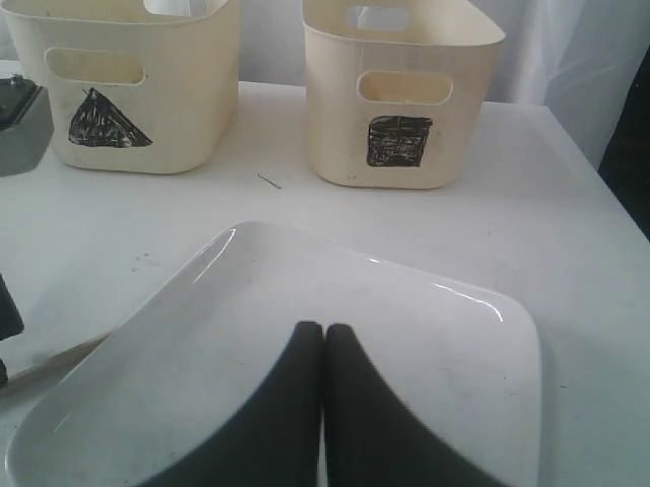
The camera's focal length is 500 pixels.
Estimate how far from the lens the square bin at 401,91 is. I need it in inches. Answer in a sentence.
The picture puts the square bin at 401,91 at a depth of 19.2 inches.
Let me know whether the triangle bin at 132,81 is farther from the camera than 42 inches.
nope
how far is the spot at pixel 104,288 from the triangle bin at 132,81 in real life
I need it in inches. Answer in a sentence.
The Euclidean distance from the triangle bin at 132,81 to the spot at pixel 104,288 measures 8.0 inches.
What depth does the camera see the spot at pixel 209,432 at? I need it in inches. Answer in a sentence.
The spot at pixel 209,432 lies at roughly 11.1 inches from the camera.
